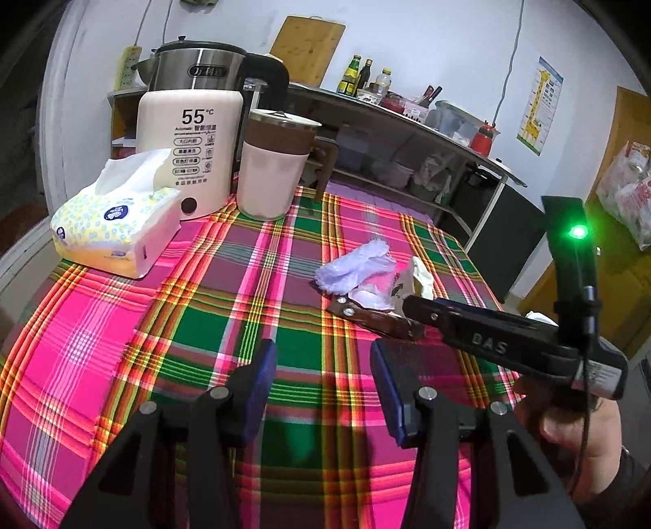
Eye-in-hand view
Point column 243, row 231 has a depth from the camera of 10.9 inches.
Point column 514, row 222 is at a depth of 43.0 inches.
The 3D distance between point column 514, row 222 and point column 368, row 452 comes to 59.3 inches.
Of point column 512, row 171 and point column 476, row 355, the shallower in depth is point column 476, row 355.
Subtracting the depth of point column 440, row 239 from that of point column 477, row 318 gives -12.6 inches.
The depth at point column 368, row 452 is 5.2 inches.
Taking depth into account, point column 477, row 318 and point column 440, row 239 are 14.3 inches apart.
